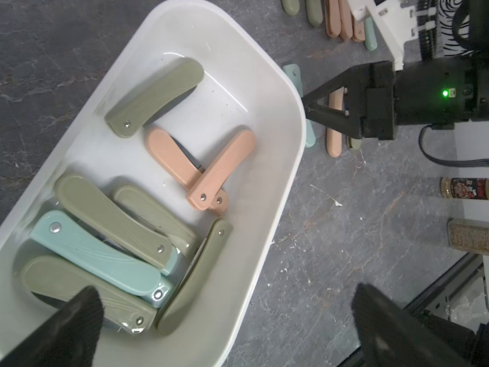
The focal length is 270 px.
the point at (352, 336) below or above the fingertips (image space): Below.
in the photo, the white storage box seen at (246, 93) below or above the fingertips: Above.
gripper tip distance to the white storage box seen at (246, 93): 0.21 m.
